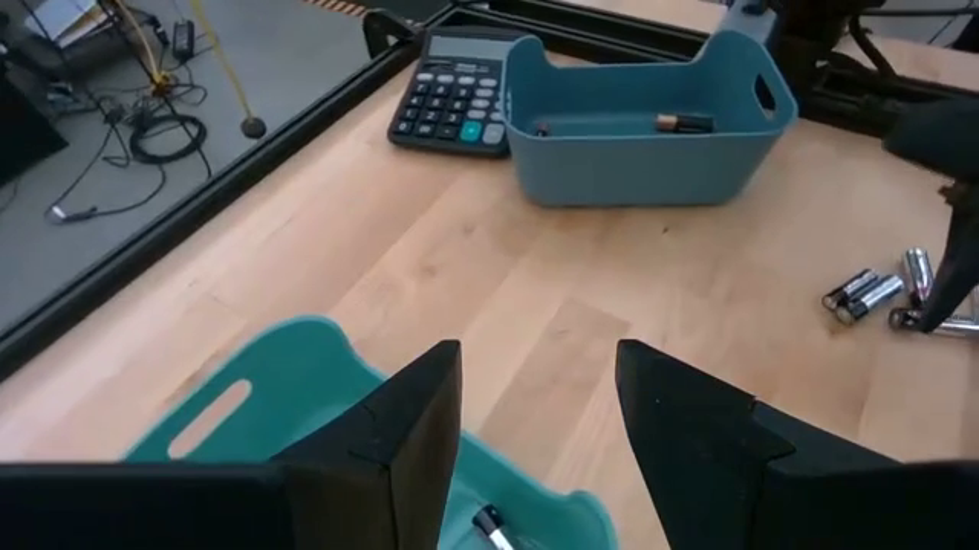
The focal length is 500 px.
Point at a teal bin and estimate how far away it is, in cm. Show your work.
Position in the image: (603, 162)
Edges: (507, 125), (796, 113)
Size in the image = sqrt((796 - 507)**2 + (125 - 113)**2) = 289 px
True size ~ 22.1 cm
Depth = focal length * true size / size in the image = 500 * 22.1 / 289 = 38.2 cm
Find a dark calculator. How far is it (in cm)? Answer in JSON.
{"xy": [447, 121], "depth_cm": 45.5}
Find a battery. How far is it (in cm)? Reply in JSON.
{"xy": [845, 292], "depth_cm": 32.6}
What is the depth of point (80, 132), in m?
2.021
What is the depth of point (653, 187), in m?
0.373
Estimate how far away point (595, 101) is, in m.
0.454
